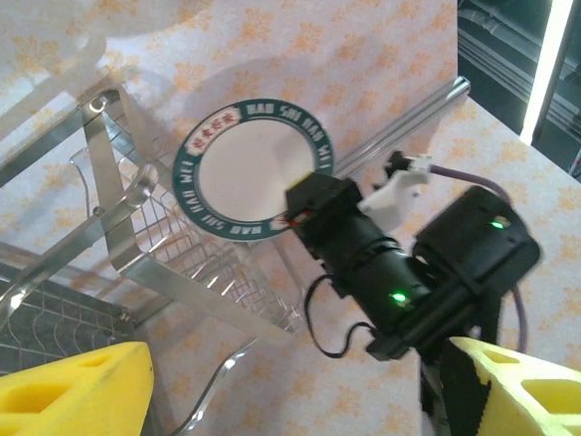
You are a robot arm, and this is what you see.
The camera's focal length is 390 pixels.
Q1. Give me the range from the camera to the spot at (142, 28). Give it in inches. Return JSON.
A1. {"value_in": 19.3}

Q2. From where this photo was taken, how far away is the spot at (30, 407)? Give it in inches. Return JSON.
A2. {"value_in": 2.9}

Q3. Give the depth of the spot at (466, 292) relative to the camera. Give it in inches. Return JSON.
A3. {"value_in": 10.7}

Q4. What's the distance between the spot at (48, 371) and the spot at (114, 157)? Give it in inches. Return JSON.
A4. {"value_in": 15.7}

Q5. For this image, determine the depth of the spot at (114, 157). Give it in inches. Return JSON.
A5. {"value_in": 17.0}

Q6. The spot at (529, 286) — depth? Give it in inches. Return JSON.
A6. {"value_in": 27.2}

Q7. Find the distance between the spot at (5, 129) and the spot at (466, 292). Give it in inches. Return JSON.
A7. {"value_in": 22.3}

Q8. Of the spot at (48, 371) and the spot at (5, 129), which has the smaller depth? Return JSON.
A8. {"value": "spot at (48, 371)"}

